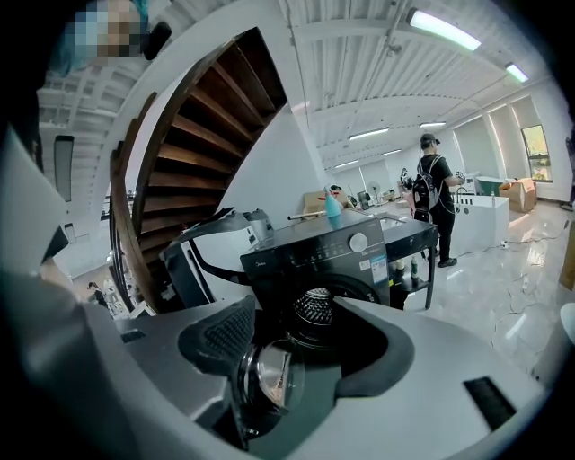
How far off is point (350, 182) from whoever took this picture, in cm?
561.1
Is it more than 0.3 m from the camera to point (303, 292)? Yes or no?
yes
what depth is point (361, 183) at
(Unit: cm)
558.9
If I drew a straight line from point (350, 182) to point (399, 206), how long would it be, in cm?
229.6
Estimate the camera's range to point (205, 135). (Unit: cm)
105.6
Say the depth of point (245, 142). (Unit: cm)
168.4
